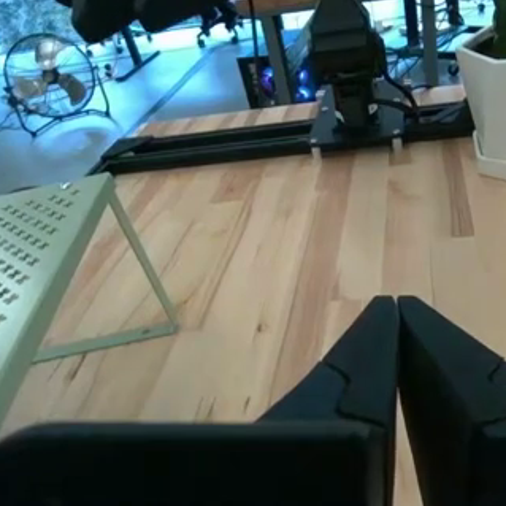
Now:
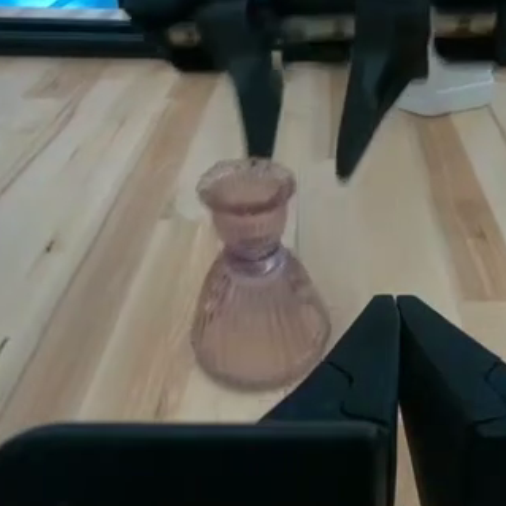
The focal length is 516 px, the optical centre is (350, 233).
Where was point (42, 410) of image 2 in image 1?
hidden
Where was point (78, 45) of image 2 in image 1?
[241, 151]
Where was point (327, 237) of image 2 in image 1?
[458, 307]
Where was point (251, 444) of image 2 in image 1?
on the gripper
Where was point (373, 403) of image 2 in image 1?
on the gripper
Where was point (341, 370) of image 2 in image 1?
on the gripper
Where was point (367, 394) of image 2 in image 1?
on the gripper
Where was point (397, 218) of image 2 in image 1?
out of view
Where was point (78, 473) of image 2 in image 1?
on the gripper
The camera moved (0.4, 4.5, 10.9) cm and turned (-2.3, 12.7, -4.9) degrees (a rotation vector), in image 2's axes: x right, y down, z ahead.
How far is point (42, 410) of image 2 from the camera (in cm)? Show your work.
Same point in image 1: hidden, so can't triangulate
Depth: about 23.0 cm
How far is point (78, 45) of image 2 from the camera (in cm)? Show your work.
Same point in image 1: (241, 151)
Lens distortion: small
Corrected for the turn = (241, 151) rotated by (2.3, -12.7, 4.9) degrees = (121, 108)
Disparity in y = 108 - 45 = 63 px
Pixels from centre = 108 - 233 = -125 px
Depth = (focal length * move down - pixels from centre * move ahead) / disparity = (516 * 4.5 - (-125) * 10.9) / 63 = (2322 - (-1362.5)) / 63 = 3684.5 / 63 = 58.5 cm
